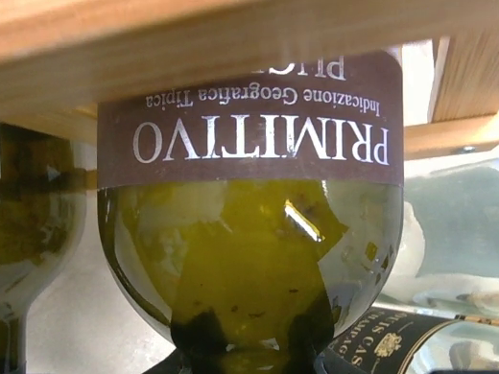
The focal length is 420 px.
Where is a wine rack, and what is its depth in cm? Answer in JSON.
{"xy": [13, 58], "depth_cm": 5.4}
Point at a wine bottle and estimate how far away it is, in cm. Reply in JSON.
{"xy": [250, 161], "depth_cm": 7.1}
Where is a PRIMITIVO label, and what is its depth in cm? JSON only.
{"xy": [298, 121], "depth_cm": 7.1}
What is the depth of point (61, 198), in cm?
13.4
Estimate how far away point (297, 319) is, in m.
0.086
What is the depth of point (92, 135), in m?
0.122
